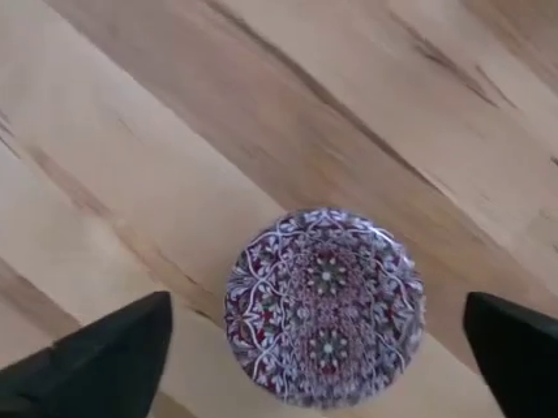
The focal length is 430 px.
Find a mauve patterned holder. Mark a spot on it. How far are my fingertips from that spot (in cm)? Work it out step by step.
Where the fingertips would meet: at (326, 308), depth ≈ 10.9 cm
Mauve patterned holder: at (325, 309), depth ≈ 12.4 cm
Ahead = object depth - fingertip depth = 12.4 - 10.9 = 1.5 cm
Right of the fingertips ≈ 0.1 cm
Down from the fingertips ≈ 0.3 cm
Straight-line distance = √(ahead² + right² + down²) = √(1.5² + 0.1² + 0.3²) = 1.5 cm
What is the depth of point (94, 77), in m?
0.157
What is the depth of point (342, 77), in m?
0.155
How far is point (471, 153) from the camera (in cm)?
15.7
